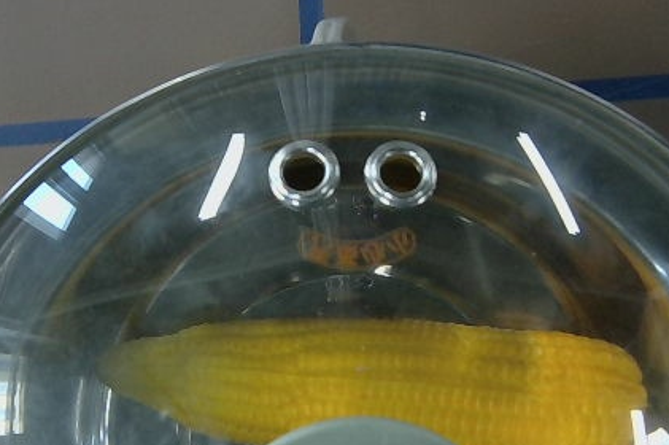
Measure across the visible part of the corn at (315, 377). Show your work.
Actual size ~ 16.4 cm
Endpoints: (110, 350), (630, 419)
Size in the image = sqrt((630 - 110)**2 + (419 - 350)**2) = 525 px
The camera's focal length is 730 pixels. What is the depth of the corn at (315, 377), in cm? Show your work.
Distance from the camera = focal length * actual size / size in the image = 730 * 16.4 / 525 = 22.8 cm
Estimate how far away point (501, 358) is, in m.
0.231
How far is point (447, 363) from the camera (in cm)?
23.0
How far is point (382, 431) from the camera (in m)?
0.149
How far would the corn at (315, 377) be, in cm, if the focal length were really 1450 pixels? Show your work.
Distance from the camera = focal length * actual size / size in the image = 1450 * 16.4 / 525 = 45.3 cm
